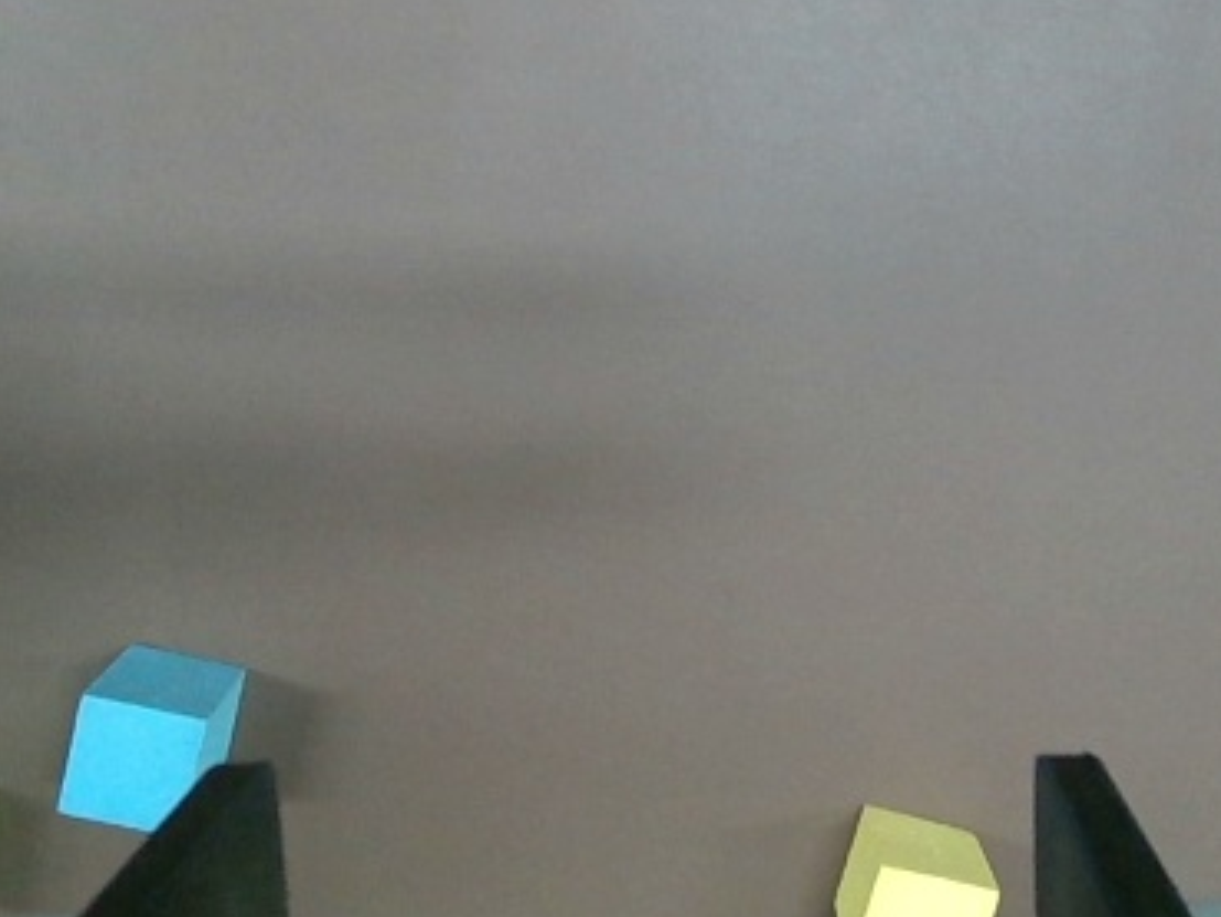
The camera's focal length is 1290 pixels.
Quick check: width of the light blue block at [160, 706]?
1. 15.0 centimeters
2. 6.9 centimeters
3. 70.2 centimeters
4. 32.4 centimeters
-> 2.
